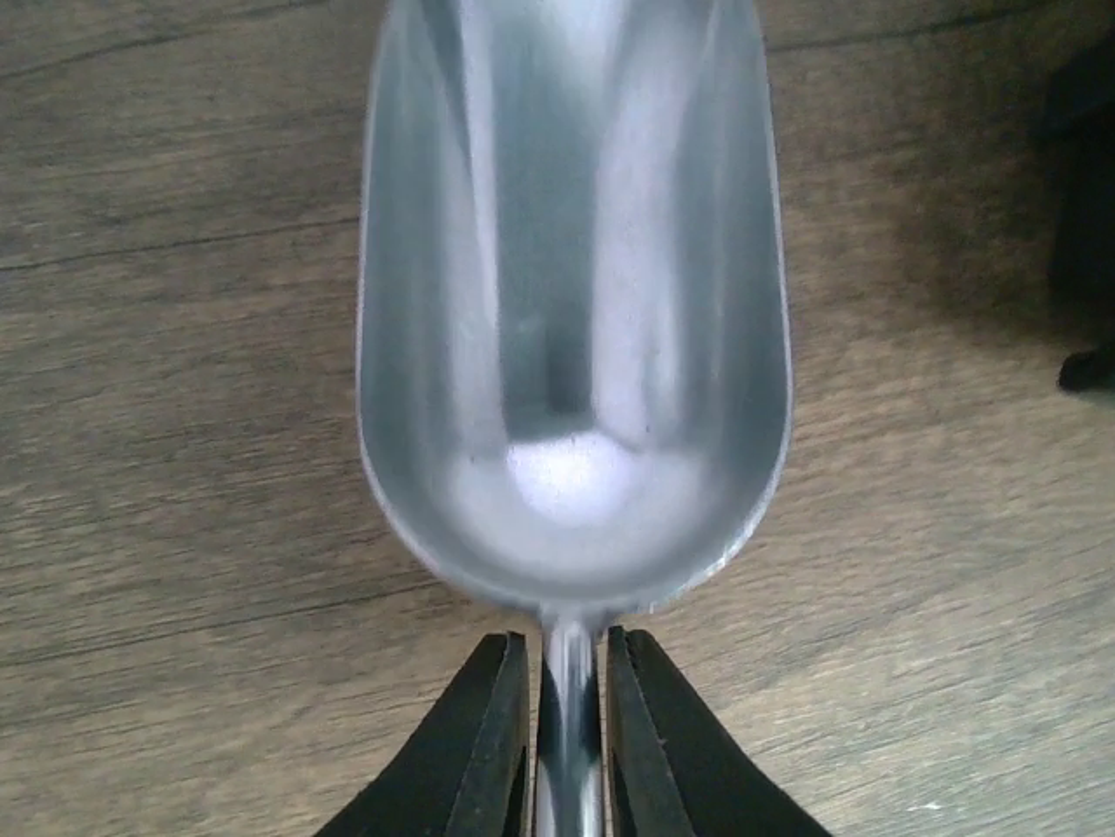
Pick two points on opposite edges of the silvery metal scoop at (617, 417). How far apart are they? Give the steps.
Physical size ≈ 7.4 cm
Edges: (359, 417), (788, 417)
Apparent size = 788 − 359 = 429 px
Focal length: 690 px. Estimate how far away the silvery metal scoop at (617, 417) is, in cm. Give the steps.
Distance = focal length × physical size / apparent size = 690 × 7.4 / 429 = 11.9 cm
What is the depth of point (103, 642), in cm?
12.4
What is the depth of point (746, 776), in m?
0.055
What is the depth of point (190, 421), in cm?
12.5
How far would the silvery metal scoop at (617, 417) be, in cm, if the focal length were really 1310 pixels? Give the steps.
Distance = focal length × physical size / apparent size = 1310 × 7.4 / 429 = 22.6 cm
